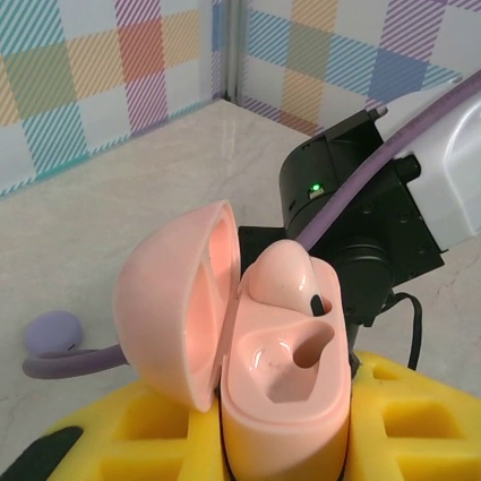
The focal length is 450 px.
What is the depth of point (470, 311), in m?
0.517
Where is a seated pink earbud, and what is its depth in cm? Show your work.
Location: (282, 280)
Opposite edges: (252, 265), (316, 282)
Size in the image = √((316 − 252)² + (282 − 265)²) = 66 px
True size ≈ 1.3 cm
Distance = focal length × true size / size in the image = 450 × 1.3 / 66 = 8.9 cm
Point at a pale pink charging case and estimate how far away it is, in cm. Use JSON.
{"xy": [161, 319], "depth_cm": 6.0}
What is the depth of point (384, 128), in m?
0.208
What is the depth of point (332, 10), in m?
0.751
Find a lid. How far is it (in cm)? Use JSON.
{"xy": [175, 289], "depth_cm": 6.3}
